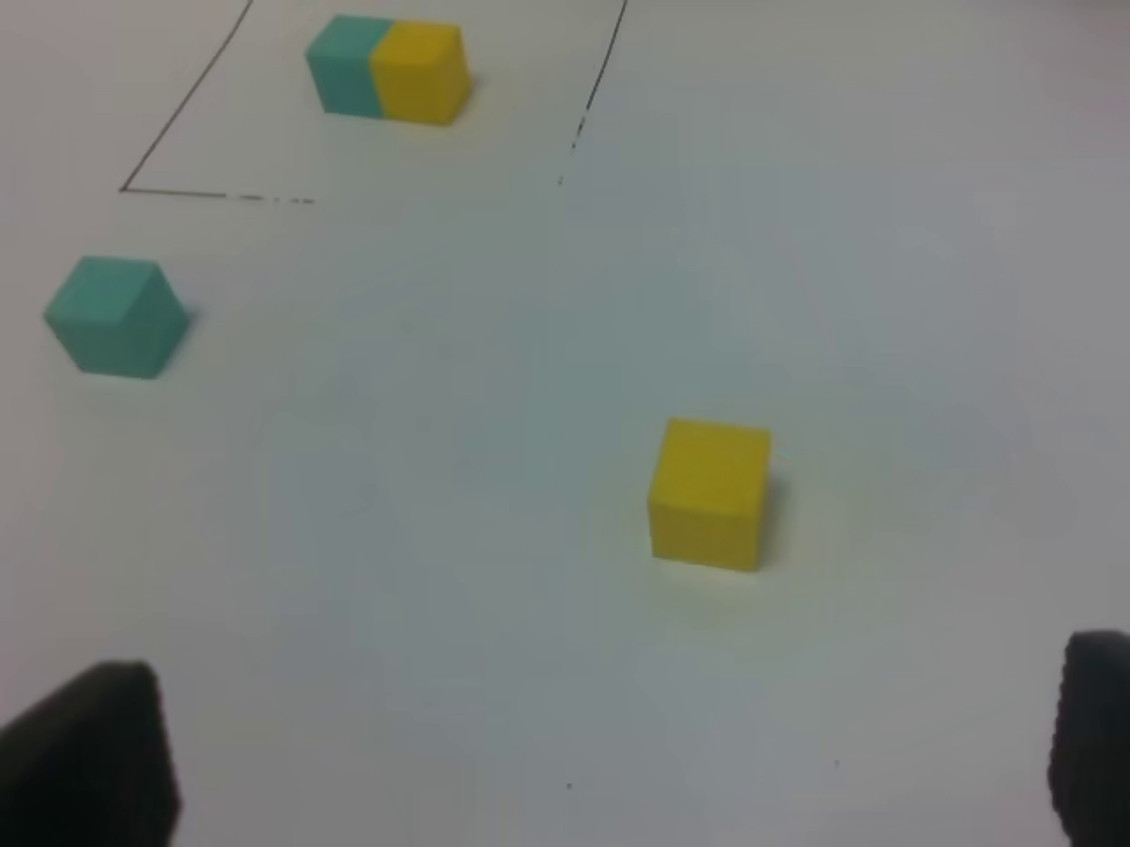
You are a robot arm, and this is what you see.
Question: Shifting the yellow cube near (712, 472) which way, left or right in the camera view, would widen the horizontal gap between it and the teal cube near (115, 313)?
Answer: Right

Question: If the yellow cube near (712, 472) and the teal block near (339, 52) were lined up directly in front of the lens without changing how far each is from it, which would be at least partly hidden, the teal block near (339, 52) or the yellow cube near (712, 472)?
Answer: The teal block

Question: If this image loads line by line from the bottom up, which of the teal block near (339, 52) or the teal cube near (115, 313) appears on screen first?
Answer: The teal cube

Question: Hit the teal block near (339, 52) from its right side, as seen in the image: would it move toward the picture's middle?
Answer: No

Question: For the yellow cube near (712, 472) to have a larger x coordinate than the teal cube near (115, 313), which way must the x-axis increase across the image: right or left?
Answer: Right

